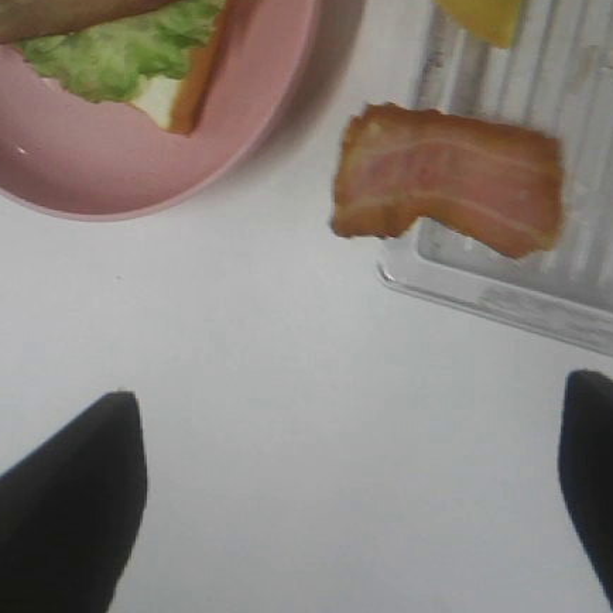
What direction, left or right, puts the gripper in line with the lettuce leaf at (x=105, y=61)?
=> The answer is left.
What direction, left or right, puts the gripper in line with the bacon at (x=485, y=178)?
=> The answer is right.
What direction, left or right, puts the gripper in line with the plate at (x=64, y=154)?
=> The answer is left.
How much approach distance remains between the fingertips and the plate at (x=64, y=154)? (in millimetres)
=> 224mm or so.
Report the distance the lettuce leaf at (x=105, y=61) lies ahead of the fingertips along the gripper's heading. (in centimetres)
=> Around 21cm to go.
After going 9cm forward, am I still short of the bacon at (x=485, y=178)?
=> yes
